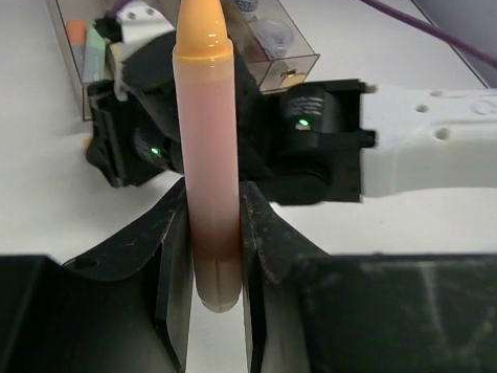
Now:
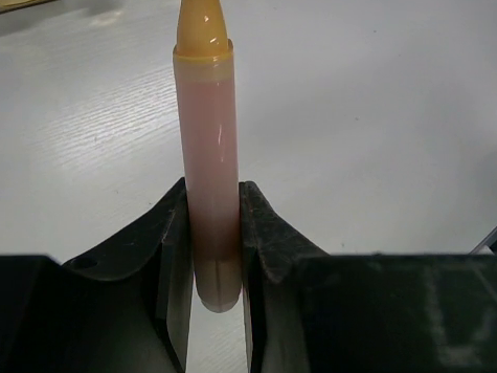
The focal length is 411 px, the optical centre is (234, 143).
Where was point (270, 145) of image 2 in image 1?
hidden
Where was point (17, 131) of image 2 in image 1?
[101, 199]
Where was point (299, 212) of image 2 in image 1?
hidden
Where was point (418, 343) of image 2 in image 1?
on the gripper
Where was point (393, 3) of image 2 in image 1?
hidden
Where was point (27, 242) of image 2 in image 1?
hidden
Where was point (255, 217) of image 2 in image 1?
on the gripper
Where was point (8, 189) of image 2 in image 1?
[88, 241]
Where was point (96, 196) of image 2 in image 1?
hidden
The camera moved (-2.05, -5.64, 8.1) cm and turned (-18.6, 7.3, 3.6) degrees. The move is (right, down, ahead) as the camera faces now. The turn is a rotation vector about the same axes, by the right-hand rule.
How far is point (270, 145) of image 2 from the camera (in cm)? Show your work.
Same point in image 1: hidden, so can't triangulate
Depth ≈ 40.0 cm
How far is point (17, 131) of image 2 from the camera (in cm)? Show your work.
Same point in image 1: (101, 199)
Lens distortion: small
With the camera's turn undone = (101, 199) rotated by (18.6, -7.3, -3.6) degrees = (39, 74)
Shift in y = 74 - 131 = -57 px
Pixels from centre = 74 - 143 = -69 px
Depth = (focal length * move down - pixels from centre * move ahead) / shift = (411 * (-5.64) - (-69) * 8.1) / (-57) = (-2318.04 - (-558.9)) / (-57) = -1759.14 / (-57) = 30.9 cm
